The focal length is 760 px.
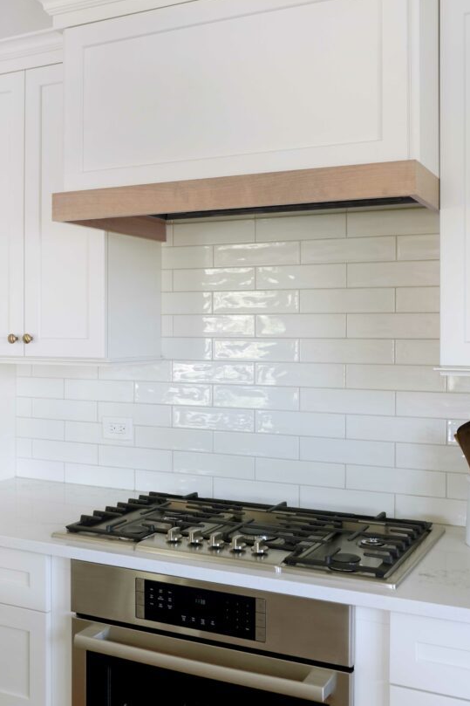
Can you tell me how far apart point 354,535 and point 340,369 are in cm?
52

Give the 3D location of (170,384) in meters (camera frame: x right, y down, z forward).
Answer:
(-0.22, 0.11, 2.66)

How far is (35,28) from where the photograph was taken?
7.83ft

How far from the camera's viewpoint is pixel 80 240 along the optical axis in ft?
7.93

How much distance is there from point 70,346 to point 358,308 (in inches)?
36.3

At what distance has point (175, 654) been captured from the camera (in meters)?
1.93

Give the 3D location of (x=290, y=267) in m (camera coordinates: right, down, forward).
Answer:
(0.18, -0.27, 2.41)

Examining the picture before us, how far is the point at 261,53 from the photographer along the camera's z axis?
1.90m

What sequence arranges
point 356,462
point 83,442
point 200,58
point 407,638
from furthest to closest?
point 83,442
point 356,462
point 200,58
point 407,638

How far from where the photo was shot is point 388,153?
1746 mm

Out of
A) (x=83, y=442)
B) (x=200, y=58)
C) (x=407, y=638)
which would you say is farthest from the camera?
(x=83, y=442)

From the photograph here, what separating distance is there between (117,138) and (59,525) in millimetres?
1147

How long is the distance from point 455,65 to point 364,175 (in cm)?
43

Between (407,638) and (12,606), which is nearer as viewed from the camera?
(407,638)

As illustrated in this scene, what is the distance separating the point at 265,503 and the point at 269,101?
1269 mm

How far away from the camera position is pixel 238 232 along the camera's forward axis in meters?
2.50

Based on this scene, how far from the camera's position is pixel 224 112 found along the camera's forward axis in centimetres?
195

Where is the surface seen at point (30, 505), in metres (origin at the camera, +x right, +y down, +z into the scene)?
(-0.68, 0.51, 2.55)

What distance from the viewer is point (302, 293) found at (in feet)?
7.87

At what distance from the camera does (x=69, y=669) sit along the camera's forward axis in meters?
2.13

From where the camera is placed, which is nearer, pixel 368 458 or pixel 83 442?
pixel 368 458

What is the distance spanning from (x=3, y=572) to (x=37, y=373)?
0.89 meters

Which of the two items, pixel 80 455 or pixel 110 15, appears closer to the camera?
pixel 110 15
